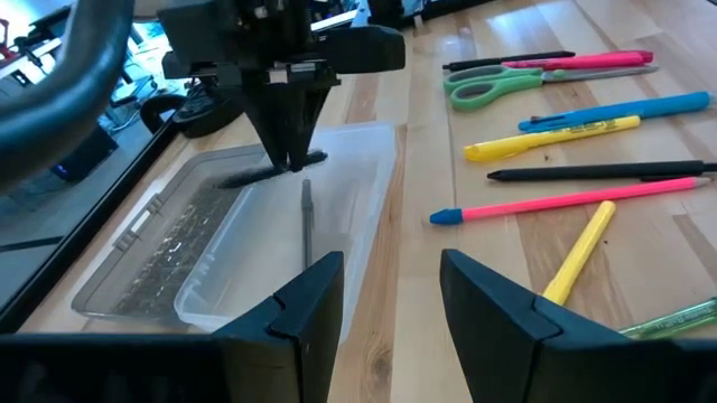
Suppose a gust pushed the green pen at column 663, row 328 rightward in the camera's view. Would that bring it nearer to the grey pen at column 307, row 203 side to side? no
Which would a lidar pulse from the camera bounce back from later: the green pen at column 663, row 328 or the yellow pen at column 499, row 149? the yellow pen
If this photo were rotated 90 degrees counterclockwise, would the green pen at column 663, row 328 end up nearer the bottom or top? top
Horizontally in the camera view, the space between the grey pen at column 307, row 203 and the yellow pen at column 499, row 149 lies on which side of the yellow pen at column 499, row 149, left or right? left
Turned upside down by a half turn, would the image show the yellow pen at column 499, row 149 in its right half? no
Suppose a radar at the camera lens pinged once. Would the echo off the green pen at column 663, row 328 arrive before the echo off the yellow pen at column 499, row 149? yes
